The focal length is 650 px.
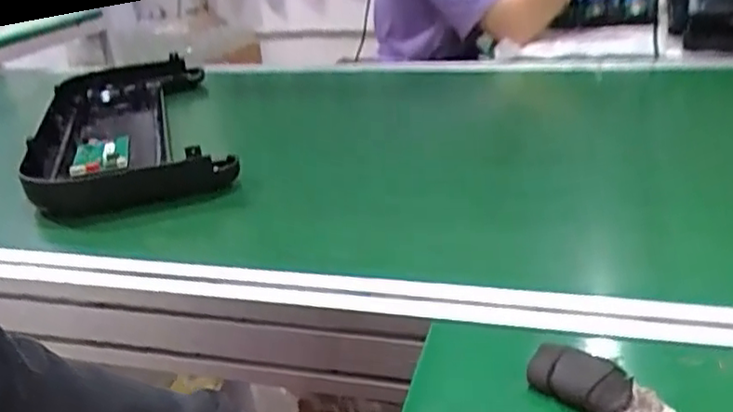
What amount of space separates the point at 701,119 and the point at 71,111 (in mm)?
908

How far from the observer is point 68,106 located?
97.6 centimetres

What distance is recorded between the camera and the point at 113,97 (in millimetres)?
1011

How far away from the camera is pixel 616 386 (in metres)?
0.334

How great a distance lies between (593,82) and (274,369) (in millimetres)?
548

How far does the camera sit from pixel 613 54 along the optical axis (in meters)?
1.010

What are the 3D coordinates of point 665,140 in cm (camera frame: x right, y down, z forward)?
(43.5, -9.5, 94.4)

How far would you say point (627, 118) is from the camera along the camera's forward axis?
896mm

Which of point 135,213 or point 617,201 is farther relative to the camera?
point 617,201

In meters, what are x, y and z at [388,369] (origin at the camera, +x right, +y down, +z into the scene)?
(0.016, 0.118, 0.467)

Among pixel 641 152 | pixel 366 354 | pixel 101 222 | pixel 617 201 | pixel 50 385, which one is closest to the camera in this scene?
pixel 50 385

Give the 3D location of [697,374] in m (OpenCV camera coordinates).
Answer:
(0.182, 0.093, 0.357)

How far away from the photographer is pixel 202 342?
1.668 feet

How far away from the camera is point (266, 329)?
0.488 meters

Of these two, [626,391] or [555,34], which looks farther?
[555,34]

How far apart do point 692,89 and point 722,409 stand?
0.615 m

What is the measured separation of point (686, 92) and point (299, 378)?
0.647 m

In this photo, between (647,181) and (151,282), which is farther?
(647,181)

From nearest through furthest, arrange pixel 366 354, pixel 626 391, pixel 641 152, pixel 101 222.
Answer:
1. pixel 626 391
2. pixel 366 354
3. pixel 101 222
4. pixel 641 152

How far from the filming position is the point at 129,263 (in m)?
0.537

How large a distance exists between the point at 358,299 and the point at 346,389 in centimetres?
7.9

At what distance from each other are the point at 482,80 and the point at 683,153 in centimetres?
34.8

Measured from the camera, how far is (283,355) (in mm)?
494
